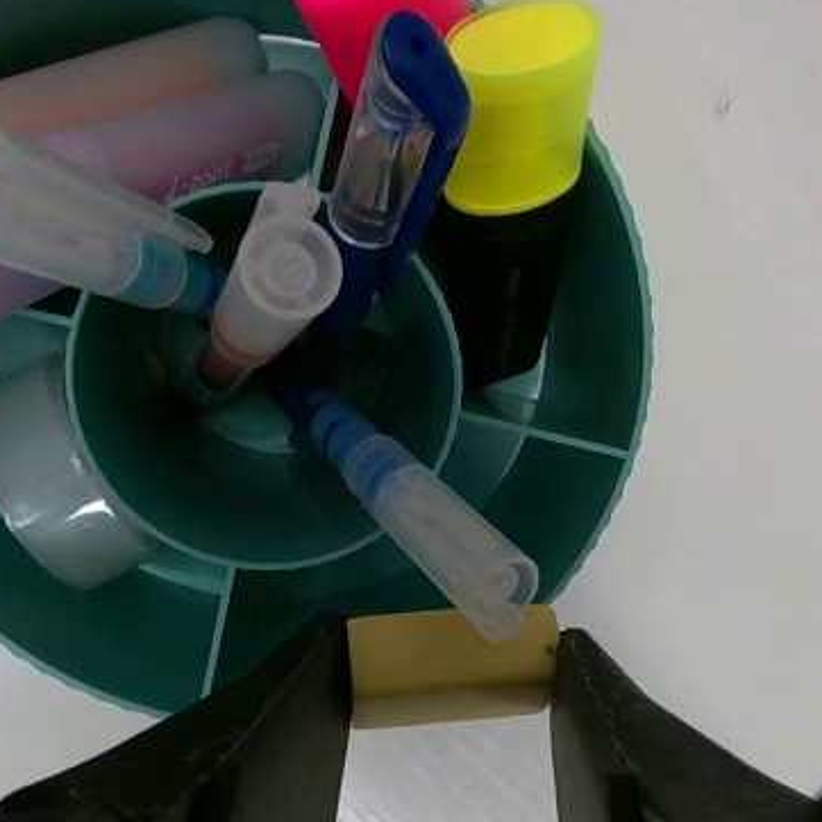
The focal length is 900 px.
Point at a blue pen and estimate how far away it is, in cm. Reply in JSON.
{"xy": [409, 121], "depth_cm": 9.9}
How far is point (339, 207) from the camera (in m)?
0.120
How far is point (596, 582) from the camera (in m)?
0.296
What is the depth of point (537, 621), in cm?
13.6
